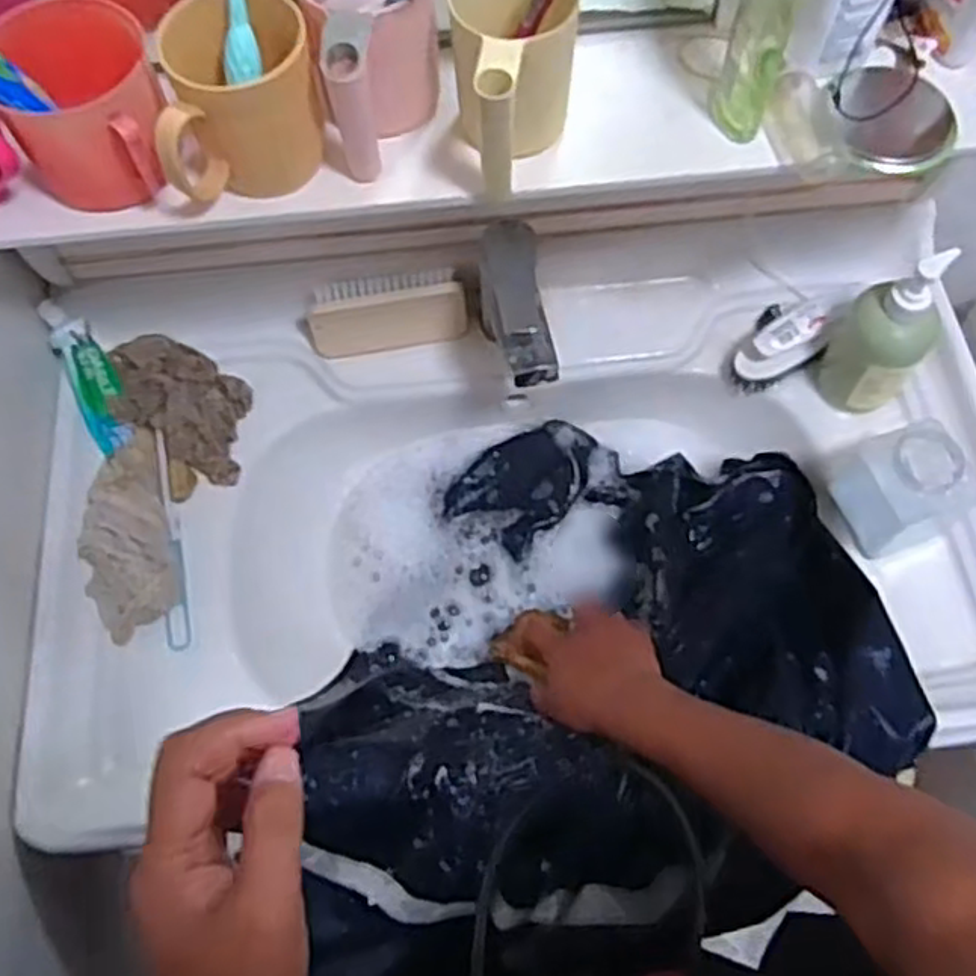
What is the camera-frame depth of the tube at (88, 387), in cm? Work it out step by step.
Edge pixels: (48, 299), (112, 454)
Actual size parallel to the image plane: about 14.7 cm
Size in the image = sqrt((112 - 48)^2 + (454 - 299)^2) = 168 px
Focal length: about 920 px
Depth = focal length * actual size / size in the image = 920 * 14.7 / 168 = 80.5 cm
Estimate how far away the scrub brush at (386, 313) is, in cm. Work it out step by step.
Edge pixels: (306, 326), (466, 300)
Actual size parallel to the image plane: about 14.9 cm
Size in the image = sqrt((466 - 306)^2 + (326 - 300)^2) = 162 px
Depth = focal length * actual size / size in the image = 920 * 14.9 / 162 = 84.6 cm
